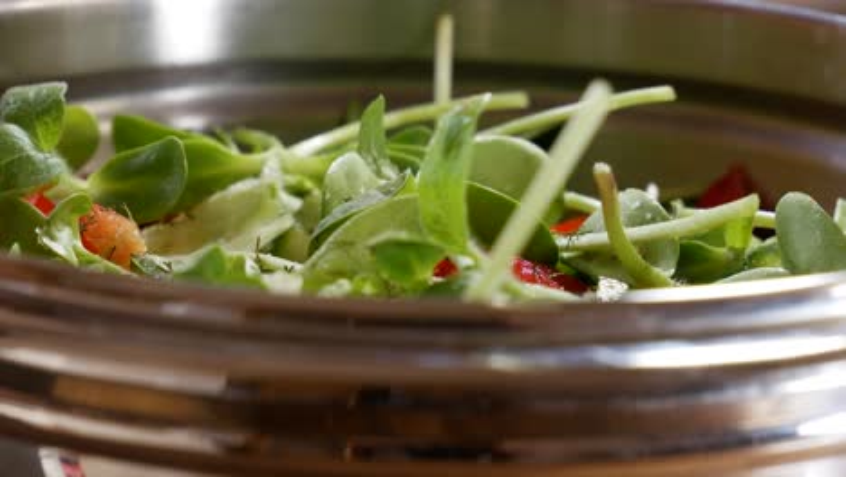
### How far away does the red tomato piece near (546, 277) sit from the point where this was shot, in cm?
Roughly 41 centimetres.

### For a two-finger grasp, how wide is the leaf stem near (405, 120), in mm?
Roughly 3 millimetres.

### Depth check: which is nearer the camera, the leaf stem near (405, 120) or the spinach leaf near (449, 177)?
The spinach leaf.

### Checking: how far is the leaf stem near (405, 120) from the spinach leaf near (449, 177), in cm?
Roughly 16 centimetres.

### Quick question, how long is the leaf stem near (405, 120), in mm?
Roughly 54 millimetres.

